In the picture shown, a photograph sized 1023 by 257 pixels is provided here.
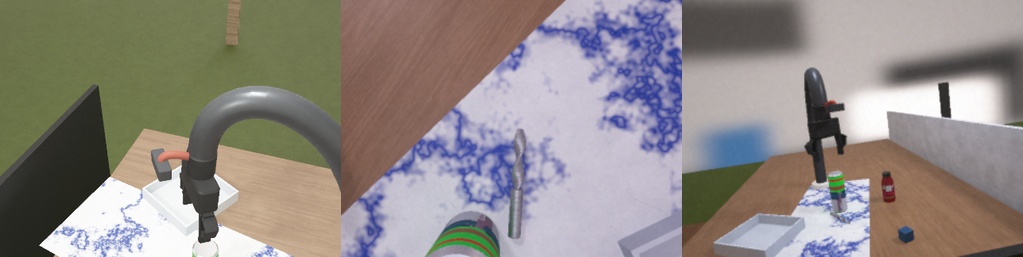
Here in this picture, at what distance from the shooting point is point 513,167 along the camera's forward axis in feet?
1.114

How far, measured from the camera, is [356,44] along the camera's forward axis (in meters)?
0.341

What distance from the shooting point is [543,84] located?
34.6cm

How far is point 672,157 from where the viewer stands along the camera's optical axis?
34.7 centimetres

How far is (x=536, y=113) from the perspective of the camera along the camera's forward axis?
34.4 centimetres

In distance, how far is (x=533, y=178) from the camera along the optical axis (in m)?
0.340

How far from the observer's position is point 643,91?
350mm

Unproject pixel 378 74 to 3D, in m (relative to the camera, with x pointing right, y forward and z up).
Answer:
(-0.127, 0.340, 0.052)

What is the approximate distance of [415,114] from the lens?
0.339m

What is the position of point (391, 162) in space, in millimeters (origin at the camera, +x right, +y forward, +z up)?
(-114, 335, -33)

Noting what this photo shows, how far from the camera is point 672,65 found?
0.353 metres
